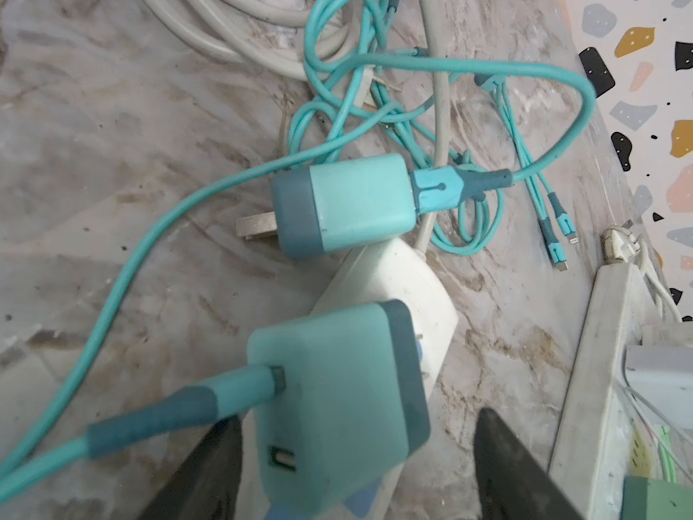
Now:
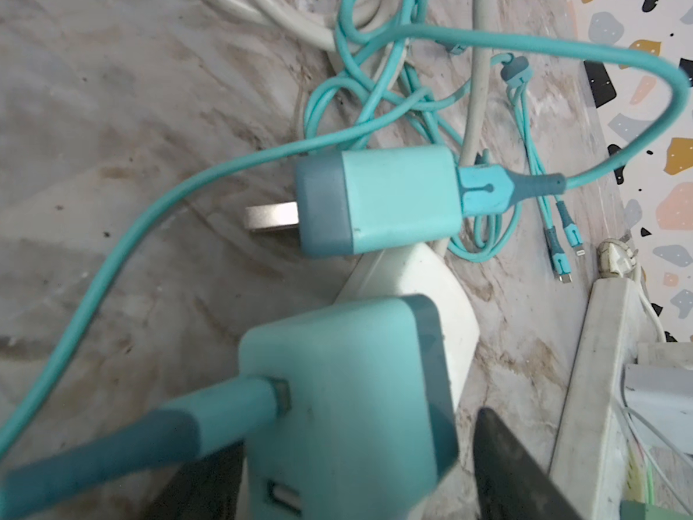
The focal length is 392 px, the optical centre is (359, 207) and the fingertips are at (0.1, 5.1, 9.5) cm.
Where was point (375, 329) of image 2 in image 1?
[354, 325]
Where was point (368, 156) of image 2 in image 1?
[332, 168]
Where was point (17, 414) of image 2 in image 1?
[62, 390]
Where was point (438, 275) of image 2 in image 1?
[413, 267]
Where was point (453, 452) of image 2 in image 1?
[426, 423]
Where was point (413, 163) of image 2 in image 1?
[370, 171]
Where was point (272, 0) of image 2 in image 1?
[248, 43]
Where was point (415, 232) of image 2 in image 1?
[373, 229]
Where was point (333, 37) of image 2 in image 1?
[304, 69]
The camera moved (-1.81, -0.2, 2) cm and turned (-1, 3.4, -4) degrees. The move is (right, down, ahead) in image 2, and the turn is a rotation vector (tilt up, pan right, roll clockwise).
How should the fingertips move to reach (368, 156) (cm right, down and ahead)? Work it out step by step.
In image 1: (332, 168)
Lens distortion: small
With the camera's turn undone = (332, 168) rotated by (1, -3.4, 4) degrees = (312, 158)
Parallax in x = 312 − 368 = -56 px
Pixels from centre = 312 − 359 = -47 px
Depth = (focal length × move right − pixels from centre × move ahead) ÷ parallax = (392 × (-1.81) − (-47) × 2) ÷ (-56) = (-709.52 − (-94)) ÷ (-56) = -615.52 ÷ (-56) = 11.0 cm
Right of the camera = (x − centre x) × depth ÷ focal length = (368 − 359) × 11.0 ÷ 392 = 0.3 cm
Down from the camera = (y − centre y) × depth ÷ focal length = (156 − 207) × 11.0 ÷ 392 = -1.4 cm
Offset = (right, down, depth) − fingertips = (0.3, -1.4, 11.0) − (0.1, 5.1, 9.5) = (0.2, -6.5, 1.5) cm
Is that point where the fingertips would close? no
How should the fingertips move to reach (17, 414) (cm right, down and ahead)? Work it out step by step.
In image 1: (62, 390)
Lens distortion: small
With the camera's turn undone = (62, 390) rotated by (1, -3.4, 4) degrees = (14, 368)
Parallax in y = 368 − 414 = -46 px
Pixels from centre = 368 − 207 = 161 px
Depth = (focal length × move down − pixels from centre × move ahead) ÷ parallax = (392 × (-0.2) − 161 × 2) ÷ (-46) = (-78.4 − 322) ÷ (-46) = -400.4 ÷ (-46) = 8.7 cm
Right of the camera ≈ -7.6 cm
Down from the camera ≈ 4.3 cm
Offset = (right, down, depth) − fingertips = (-7.6, 4.3, 8.7) − (0.1, 5.1, 9.5) = (-7.7, -0.8, -0.8) cm
Is that point where the fingertips would close? no
